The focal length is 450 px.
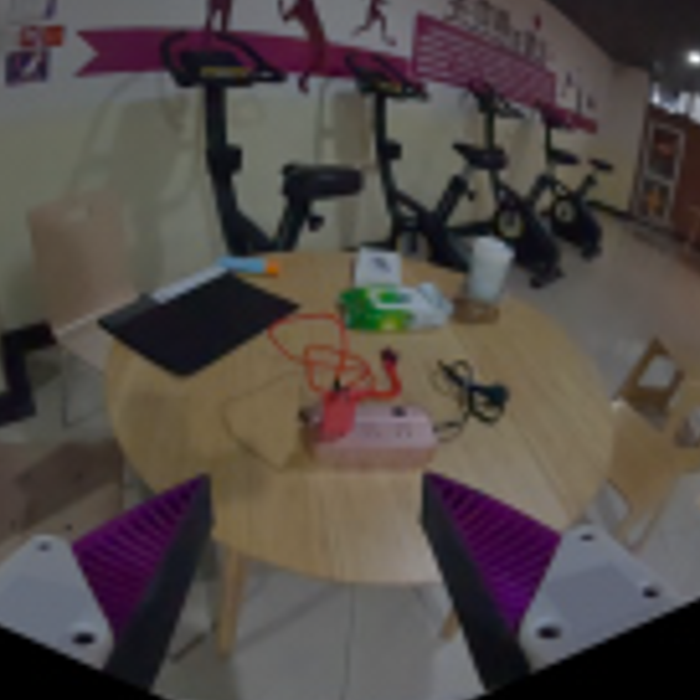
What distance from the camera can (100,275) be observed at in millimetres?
1406

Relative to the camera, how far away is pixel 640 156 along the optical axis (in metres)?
5.75

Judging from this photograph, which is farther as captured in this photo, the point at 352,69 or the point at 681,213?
the point at 681,213

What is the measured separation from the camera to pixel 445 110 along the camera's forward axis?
10.147 feet

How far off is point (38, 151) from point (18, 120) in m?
0.18

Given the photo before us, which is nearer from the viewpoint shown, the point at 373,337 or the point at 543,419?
the point at 543,419

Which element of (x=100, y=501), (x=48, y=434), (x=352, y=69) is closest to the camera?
(x=100, y=501)

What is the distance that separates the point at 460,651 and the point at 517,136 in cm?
443.5

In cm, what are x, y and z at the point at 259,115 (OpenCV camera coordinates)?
(-46.9, -124.3, 213.8)

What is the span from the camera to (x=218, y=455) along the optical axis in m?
0.54

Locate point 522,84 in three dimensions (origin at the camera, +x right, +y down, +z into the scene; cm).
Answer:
(176.5, -256.2, 365.2)

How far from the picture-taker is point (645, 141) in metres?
5.55

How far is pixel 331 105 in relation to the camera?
7.882ft

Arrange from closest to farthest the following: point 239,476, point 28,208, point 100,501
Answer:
1. point 239,476
2. point 100,501
3. point 28,208

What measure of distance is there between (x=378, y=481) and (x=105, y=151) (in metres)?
1.93

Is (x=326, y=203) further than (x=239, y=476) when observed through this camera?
Yes

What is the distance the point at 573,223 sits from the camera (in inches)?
167.33

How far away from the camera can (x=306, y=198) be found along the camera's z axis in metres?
1.38

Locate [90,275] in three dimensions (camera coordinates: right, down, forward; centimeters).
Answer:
(-89.8, -24.6, 136.1)

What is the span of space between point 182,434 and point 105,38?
6.104ft

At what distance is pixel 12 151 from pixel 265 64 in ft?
3.86

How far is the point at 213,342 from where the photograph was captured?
0.74m

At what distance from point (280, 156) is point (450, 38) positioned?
1.76 metres
